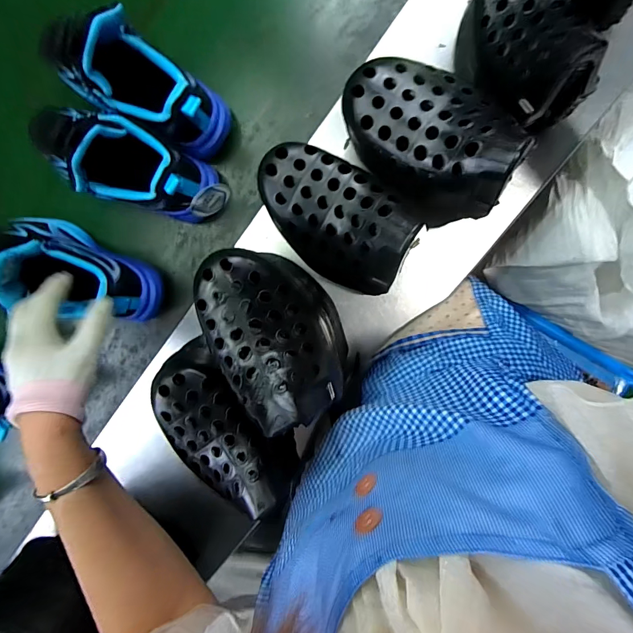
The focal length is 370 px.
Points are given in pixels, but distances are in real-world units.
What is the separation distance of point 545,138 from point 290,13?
323mm

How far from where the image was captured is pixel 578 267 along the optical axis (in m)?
0.487

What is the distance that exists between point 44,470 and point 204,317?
0.612 ft

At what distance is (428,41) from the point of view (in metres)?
0.397

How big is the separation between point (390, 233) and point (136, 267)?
32.5 centimetres

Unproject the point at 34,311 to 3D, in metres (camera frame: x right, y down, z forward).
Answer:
(-0.261, -0.004, 0.342)

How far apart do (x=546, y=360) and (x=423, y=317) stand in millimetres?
132

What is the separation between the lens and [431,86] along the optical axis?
0.945 ft

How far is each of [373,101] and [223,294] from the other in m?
0.191

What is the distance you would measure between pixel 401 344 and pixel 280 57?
362 millimetres

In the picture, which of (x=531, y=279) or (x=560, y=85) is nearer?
(x=560, y=85)

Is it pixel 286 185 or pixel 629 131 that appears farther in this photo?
pixel 629 131

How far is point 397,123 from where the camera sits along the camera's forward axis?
28.7 centimetres

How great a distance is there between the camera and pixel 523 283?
0.536 m

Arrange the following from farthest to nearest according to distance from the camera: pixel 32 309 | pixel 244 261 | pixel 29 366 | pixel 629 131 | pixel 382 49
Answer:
pixel 629 131 > pixel 382 49 > pixel 32 309 > pixel 29 366 > pixel 244 261

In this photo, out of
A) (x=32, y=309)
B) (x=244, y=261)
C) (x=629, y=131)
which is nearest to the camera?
(x=244, y=261)

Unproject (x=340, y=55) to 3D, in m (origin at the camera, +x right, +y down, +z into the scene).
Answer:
(0.028, -0.299, 0.424)

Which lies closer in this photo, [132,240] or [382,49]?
[382,49]

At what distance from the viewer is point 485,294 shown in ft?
1.409

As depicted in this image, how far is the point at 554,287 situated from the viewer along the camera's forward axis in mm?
514

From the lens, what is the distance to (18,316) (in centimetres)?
34.2

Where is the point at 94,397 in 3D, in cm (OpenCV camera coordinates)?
(-31.1, 11.4, 51.8)

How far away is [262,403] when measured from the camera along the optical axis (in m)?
0.261
